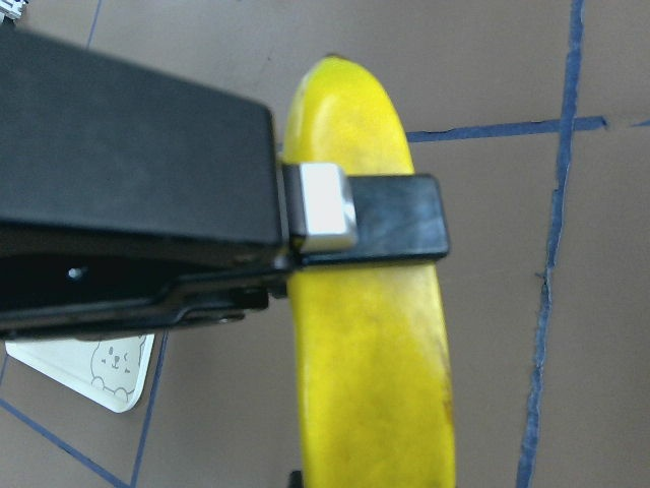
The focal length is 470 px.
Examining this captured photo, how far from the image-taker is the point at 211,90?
0.280 ft

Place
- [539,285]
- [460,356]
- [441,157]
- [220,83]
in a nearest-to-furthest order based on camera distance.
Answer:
[539,285], [460,356], [441,157], [220,83]

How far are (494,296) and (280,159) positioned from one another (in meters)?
0.26

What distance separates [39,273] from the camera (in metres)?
0.09

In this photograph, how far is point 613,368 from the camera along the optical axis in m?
0.29

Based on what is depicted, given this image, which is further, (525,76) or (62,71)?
(525,76)

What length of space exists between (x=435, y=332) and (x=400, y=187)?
0.04m

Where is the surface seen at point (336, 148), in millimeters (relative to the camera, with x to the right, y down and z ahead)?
(3, -23, 115)

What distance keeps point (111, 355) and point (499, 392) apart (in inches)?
18.85

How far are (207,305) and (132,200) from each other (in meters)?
0.05

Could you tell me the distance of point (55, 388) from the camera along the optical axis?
656 millimetres

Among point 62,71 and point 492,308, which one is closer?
point 62,71

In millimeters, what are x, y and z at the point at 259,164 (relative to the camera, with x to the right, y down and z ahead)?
(-12, -15, 88)

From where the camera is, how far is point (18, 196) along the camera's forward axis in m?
0.06

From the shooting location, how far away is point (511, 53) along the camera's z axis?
372 millimetres

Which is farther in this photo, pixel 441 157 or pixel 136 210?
pixel 441 157

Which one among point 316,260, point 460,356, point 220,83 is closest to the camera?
point 316,260

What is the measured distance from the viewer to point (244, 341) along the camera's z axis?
0.47 meters

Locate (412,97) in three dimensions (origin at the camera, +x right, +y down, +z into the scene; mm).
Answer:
(77, -129, 417)

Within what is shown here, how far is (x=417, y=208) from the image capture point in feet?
0.35

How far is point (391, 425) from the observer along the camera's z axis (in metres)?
0.10

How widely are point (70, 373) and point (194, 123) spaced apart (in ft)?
2.22

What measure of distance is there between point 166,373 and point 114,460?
5.08 inches
